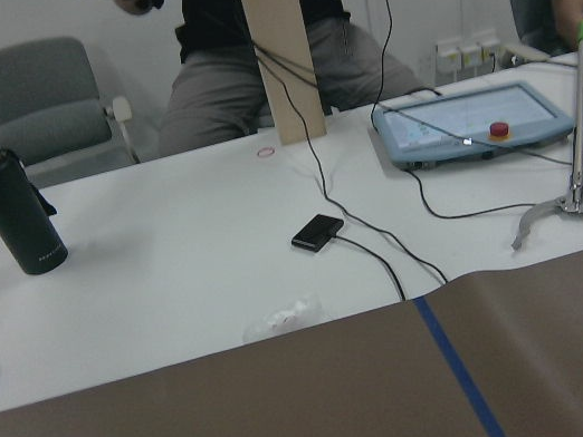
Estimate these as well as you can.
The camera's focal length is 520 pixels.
1. Camera-to-point at (x=431, y=224) range?
(1) 63 cm
(2) 131 cm
(3) 30 cm
1
2. From the camera's point of view, which is nearer: the point at (x=0, y=272) or the point at (x=365, y=392)?
(1) the point at (x=365, y=392)
(2) the point at (x=0, y=272)
1
3. Camera-to-point at (x=68, y=291) range?
(1) 14 cm
(2) 67 cm
(3) 31 cm
2
4. How far does the camera sit from the point at (x=258, y=397)?
(1) 41 cm
(2) 75 cm
1
